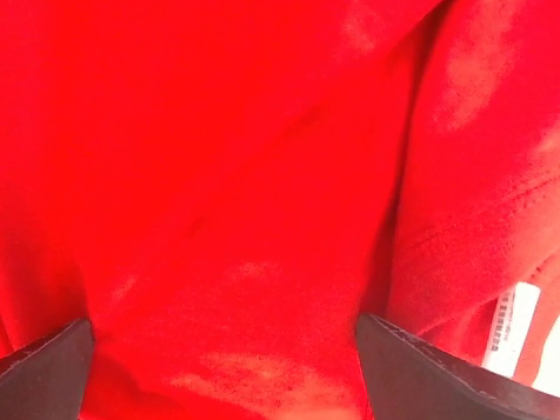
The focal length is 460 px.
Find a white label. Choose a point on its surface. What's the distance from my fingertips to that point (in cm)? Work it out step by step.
Where the fingertips would meet: pixel (226, 316), depth ≈ 14.9 cm
White label: pixel (508, 326), depth ≈ 13.5 cm
Ahead = object depth − fingertip depth = 13.5 − 14.9 = -1.4 cm
Right of the fingertips ≈ 8.4 cm
Down from the fingertips ≈ 0.2 cm
Straight-line distance = √(ahead² + right² + down²) = √((-1.4)² + 8.4² + 0.2²) = 8.5 cm
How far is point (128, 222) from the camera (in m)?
0.15
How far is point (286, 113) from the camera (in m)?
0.13
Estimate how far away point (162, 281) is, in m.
0.15
